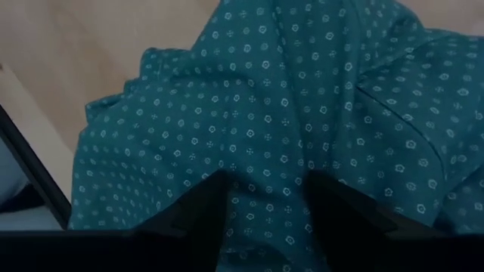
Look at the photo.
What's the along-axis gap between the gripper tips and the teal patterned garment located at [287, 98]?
0.016 m

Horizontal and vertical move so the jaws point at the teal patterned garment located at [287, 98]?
Right 0.009 m and up 0.033 m

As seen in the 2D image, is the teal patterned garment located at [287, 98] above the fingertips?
Yes

